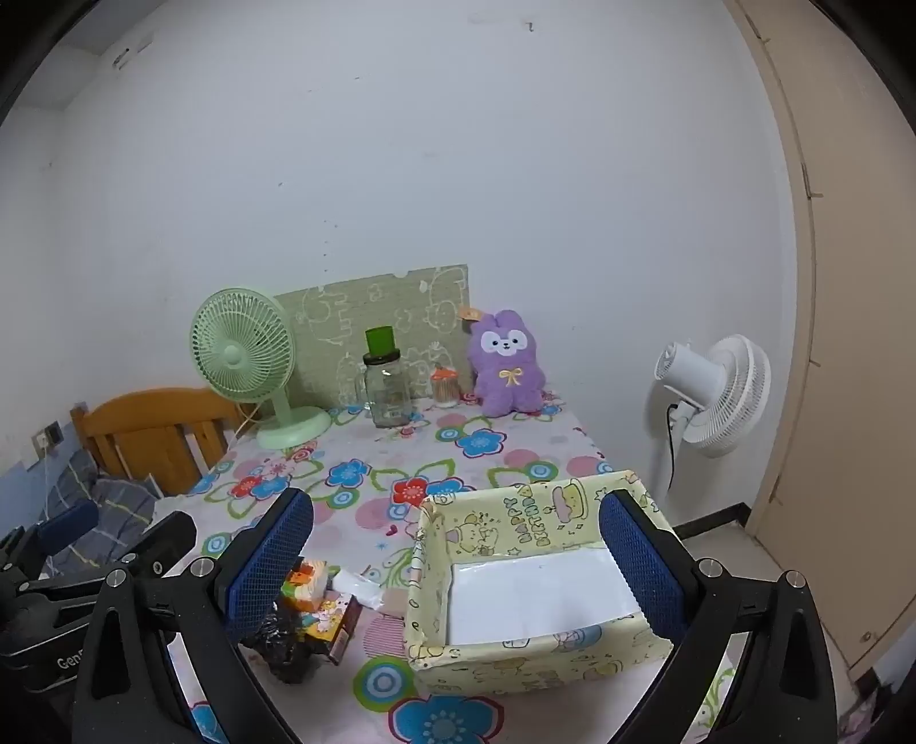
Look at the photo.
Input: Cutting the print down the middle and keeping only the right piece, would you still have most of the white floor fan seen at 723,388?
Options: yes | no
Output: yes
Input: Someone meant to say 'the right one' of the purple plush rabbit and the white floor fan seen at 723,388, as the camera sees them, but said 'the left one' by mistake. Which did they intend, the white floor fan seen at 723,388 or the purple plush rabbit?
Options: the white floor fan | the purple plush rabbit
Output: the white floor fan
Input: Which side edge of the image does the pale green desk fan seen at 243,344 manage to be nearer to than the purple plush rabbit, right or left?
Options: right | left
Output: left
